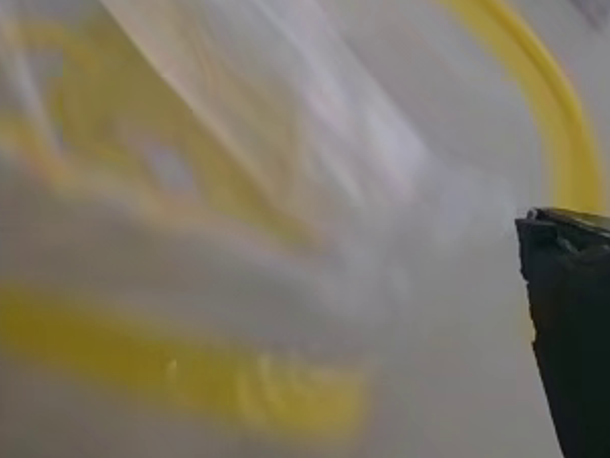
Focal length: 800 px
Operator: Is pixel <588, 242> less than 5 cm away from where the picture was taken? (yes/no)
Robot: No.
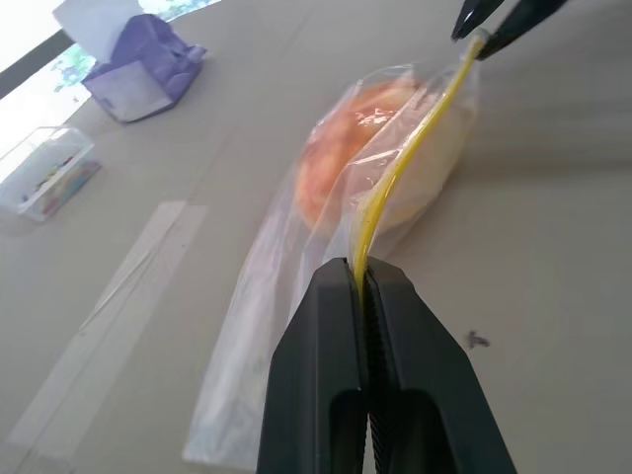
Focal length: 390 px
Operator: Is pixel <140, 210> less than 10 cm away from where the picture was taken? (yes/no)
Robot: No.
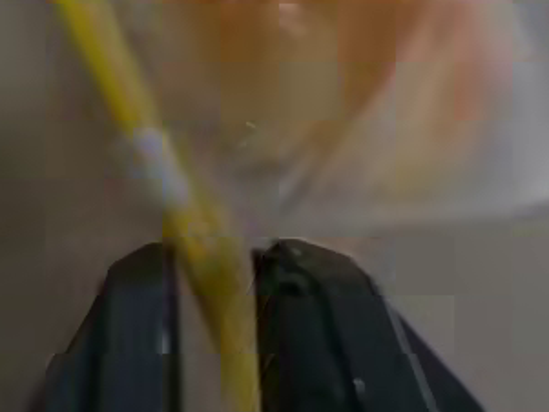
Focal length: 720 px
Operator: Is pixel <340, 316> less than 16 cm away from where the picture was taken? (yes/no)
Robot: Yes.
